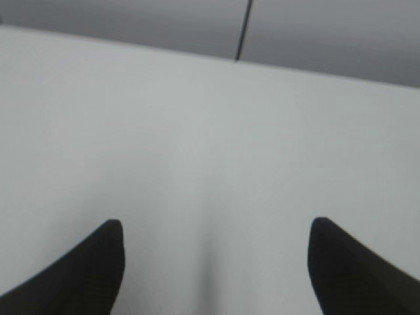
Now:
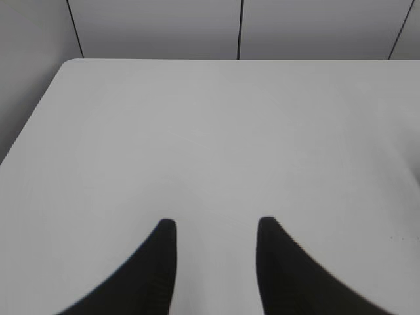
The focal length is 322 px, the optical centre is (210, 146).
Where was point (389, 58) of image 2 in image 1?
out of view
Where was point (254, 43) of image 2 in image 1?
[278, 12]
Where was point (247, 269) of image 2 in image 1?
out of view
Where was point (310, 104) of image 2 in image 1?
[367, 141]
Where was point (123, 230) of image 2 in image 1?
out of view
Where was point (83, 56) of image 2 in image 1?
out of view
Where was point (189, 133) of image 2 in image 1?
[149, 179]
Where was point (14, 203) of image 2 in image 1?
out of view
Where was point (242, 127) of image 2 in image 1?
[250, 178]
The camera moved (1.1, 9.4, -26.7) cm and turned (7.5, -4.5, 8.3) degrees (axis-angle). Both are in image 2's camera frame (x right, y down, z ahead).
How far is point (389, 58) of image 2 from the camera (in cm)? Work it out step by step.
In image 1: out of view, so can't triangulate
Depth ≈ 80.6 cm
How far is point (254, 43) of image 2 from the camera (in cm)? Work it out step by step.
In image 1: (278, 12)
Lens distortion: small
Corrected for the turn = (278, 12) rotated by (-7.5, 4.5, -8.3) degrees = (284, 47)
Parallax in x = 284 − 254 = 30 px
Pixels from centre = 284 − 210 = 74 px
Depth = (focal length × move right − pixels from centre × move ahead) / parallax = (322 × 1.1 − 74 × (-26.7)) / 30 = (354.2 − (-1975.8)) / 30 = 2330 / 30 = 77.7 cm
